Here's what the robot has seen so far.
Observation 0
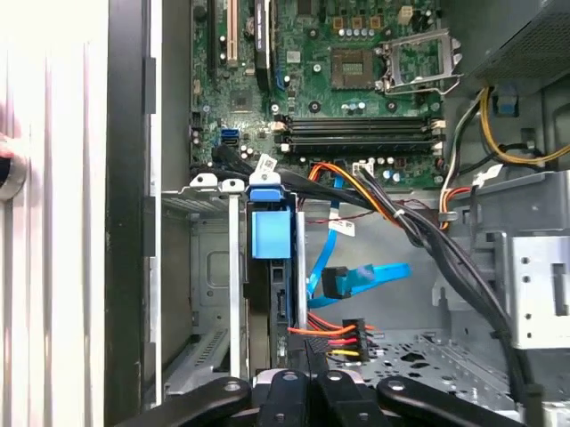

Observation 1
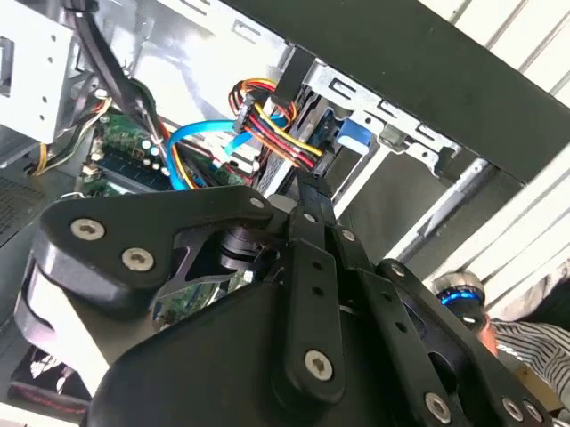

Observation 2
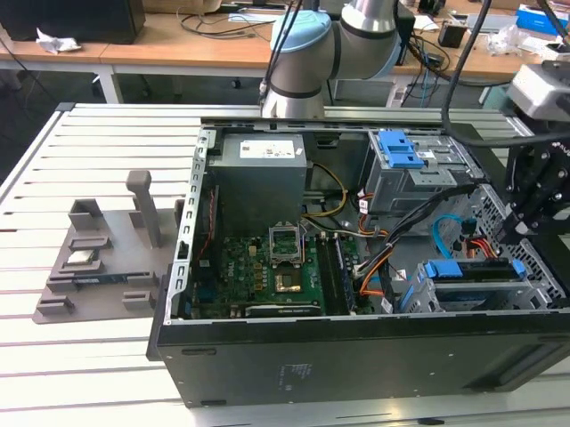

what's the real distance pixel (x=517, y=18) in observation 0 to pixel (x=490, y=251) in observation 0 Measured in 3D, the distance from pixel (x=517, y=18) in observation 0 to pixel (x=490, y=251) in observation 0 is 0.203 metres.
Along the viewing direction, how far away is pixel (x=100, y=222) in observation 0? Seen from the camera, pixel (x=100, y=222) in observation 0 lies at a depth of 0.359 metres.
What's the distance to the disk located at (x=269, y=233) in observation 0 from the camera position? The disk located at (x=269, y=233) in observation 0 appears at a camera distance of 0.198 metres.
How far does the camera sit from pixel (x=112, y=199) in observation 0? Seen from the camera, pixel (x=112, y=199) in observation 0 lies at a depth of 0.181 metres.
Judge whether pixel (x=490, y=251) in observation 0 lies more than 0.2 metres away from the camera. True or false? True.
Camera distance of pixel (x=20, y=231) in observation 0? The distance between the lens and pixel (x=20, y=231) in observation 0 is 0.358 metres.
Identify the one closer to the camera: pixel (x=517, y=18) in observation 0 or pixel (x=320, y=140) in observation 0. The nearer to the camera, of pixel (x=517, y=18) in observation 0 and pixel (x=320, y=140) in observation 0, is pixel (x=517, y=18) in observation 0.
